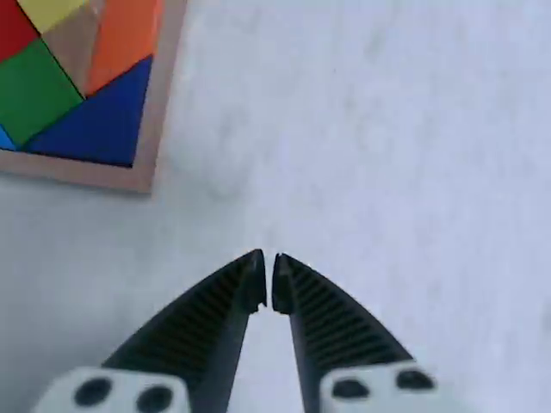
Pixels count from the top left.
From the viewpoint of this photo, point (429, 51) is 185 mm away.
The distance from the camera to point (433, 120) comes out to 184 mm.
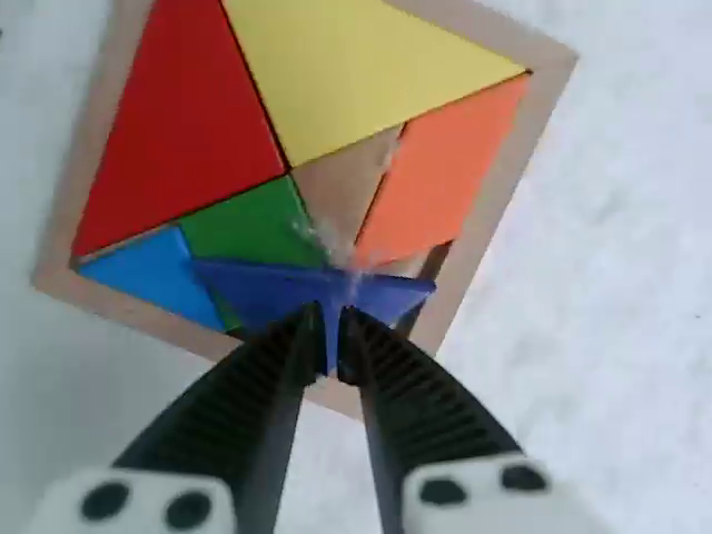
From the viewpoint of this photo, point (634, 514) is 167 mm away.
The distance from the camera to point (149, 300) comes out to 159 mm.
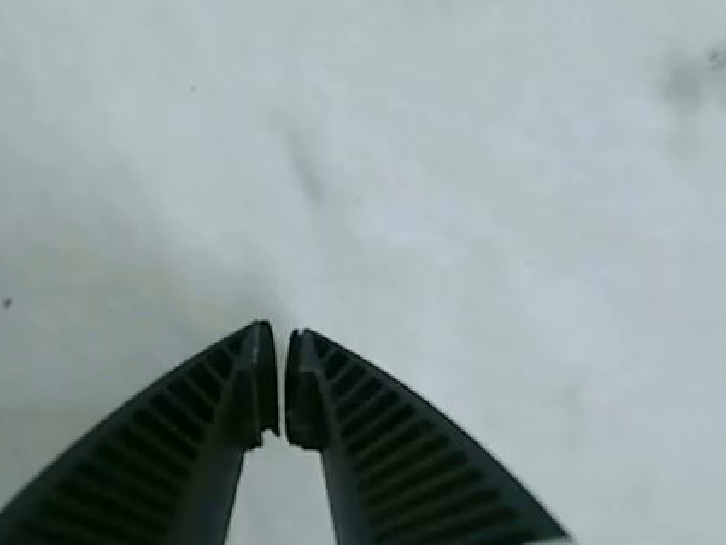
From the viewpoint of this photo, point (687, 224) is 141 mm away.
The distance from the camera to point (485, 539) comes out to 88 mm.
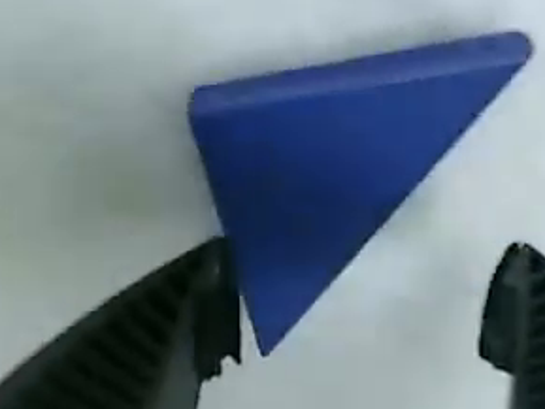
From the viewpoint of this photo, point (27, 215) is 142 mm away.
The distance from the camera to point (46, 130) comes out to 132 mm.
